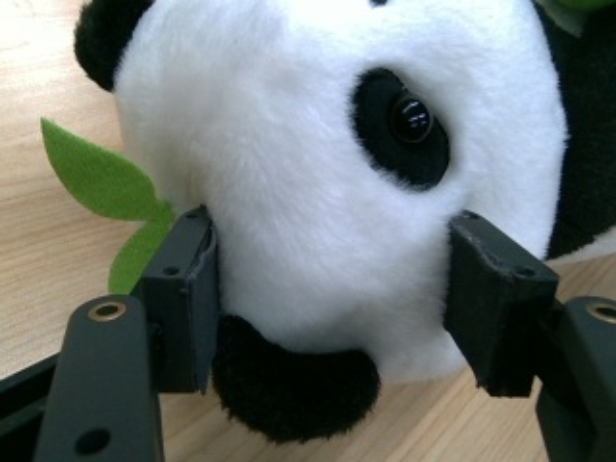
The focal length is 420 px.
The maximum extent of the green felt leaf near (102, 178) is roughly 36 millimeters.
Depth-wise, of the black ear near (106, 22) and the panda plush, the nearer is the panda plush.
The estimated distance from the green felt leaf near (102, 178) to the black ear near (106, 22) is 39 millimeters.
